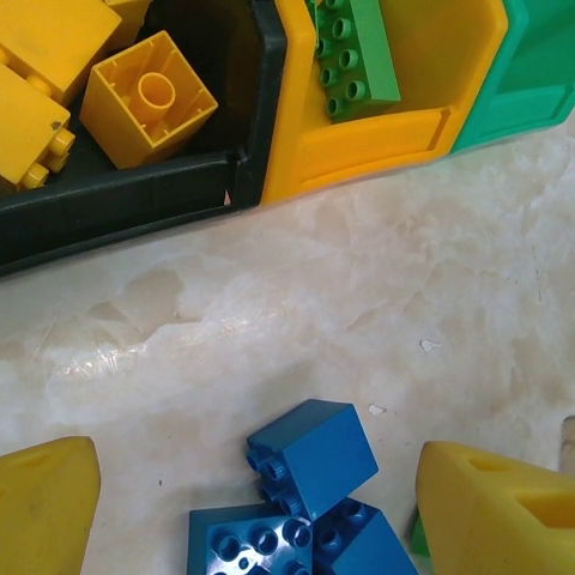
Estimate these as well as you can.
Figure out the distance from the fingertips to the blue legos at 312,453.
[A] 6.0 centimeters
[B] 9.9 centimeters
B
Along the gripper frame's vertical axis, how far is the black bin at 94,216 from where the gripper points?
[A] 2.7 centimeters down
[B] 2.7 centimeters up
B
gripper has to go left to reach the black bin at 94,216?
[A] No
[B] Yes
B
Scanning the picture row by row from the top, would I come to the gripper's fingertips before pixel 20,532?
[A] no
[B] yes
B
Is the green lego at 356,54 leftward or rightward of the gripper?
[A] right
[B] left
A
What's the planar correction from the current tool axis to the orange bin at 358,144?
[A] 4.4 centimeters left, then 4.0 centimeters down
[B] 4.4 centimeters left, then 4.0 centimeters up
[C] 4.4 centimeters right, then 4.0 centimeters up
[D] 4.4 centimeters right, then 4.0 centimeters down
C
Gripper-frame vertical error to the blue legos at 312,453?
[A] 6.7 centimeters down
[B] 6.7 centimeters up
A
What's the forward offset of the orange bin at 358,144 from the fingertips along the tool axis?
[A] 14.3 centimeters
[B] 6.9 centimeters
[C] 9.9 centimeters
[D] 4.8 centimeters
A
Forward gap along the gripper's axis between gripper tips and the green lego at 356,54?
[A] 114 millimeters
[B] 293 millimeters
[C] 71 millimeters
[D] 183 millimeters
D
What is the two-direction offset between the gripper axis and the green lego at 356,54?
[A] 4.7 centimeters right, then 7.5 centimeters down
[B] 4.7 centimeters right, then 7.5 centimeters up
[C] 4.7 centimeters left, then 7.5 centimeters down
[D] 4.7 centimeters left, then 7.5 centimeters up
B
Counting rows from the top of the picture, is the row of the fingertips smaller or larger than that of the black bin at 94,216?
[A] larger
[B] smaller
A
